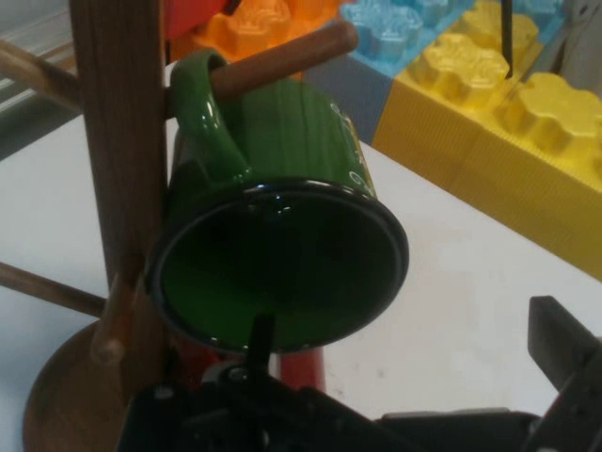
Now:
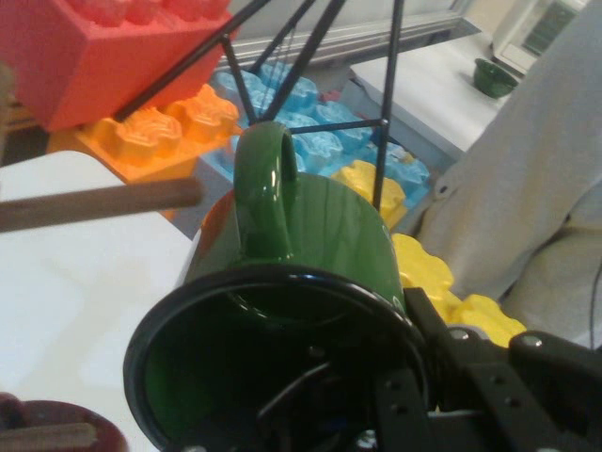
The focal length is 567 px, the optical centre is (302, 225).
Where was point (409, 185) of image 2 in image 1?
[542, 18]
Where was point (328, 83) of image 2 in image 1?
out of view
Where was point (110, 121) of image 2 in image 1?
[221, 17]
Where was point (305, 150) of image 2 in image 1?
[419, 2]
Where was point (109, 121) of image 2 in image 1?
[220, 17]
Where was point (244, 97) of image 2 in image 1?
out of view
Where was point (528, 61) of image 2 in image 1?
out of view
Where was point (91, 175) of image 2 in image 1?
hidden
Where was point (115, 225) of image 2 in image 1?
hidden
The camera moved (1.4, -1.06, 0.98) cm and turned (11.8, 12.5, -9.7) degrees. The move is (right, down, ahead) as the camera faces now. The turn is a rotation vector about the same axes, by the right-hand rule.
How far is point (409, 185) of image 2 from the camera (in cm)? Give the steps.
Match in image 1: (542, 18)
Lens distortion: small
With the camera's turn undone = (542, 18) rotated by (-11.8, -12.5, 9.7) degrees = (418, 180)
Shift in x = 418 - 409 = 9 px, too small to triangulate
Depth by eye: about 120.6 cm
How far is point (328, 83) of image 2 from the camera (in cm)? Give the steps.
Match in image 1: out of view, so can't triangulate
Depth by eye: about 183.2 cm
